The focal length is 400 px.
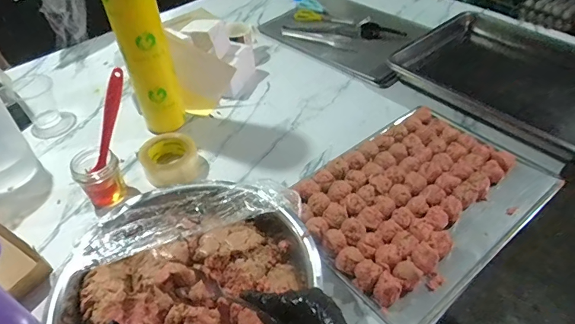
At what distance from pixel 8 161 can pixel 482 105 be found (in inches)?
38.15

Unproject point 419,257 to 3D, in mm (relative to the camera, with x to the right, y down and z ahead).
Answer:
(204, 147, 617)

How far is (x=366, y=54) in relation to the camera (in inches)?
42.85

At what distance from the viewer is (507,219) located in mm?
699

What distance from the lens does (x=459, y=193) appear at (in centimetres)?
70.5

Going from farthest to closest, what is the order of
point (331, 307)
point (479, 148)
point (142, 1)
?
point (479, 148)
point (142, 1)
point (331, 307)

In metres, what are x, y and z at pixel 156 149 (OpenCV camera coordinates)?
(-0.269, -0.026, 0.826)

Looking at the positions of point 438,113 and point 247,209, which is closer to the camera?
point 247,209

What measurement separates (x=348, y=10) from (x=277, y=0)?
9.72 inches

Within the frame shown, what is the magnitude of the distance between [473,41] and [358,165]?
683mm

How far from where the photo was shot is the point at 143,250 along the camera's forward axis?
557mm

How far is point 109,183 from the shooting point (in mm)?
731

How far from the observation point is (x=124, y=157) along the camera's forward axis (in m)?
0.837

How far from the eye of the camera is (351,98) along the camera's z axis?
969mm

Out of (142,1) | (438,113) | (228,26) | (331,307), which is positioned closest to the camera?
(331,307)

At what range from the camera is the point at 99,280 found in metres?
0.550

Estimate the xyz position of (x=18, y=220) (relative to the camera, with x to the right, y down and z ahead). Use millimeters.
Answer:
(-504, 109, 750)

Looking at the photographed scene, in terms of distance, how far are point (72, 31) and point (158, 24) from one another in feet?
1.893

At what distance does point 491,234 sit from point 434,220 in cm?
10.9

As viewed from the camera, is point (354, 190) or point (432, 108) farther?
point (432, 108)

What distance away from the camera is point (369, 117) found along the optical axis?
3.058 ft

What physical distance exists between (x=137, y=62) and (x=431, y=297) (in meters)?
0.665

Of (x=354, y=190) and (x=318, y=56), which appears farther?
(x=318, y=56)
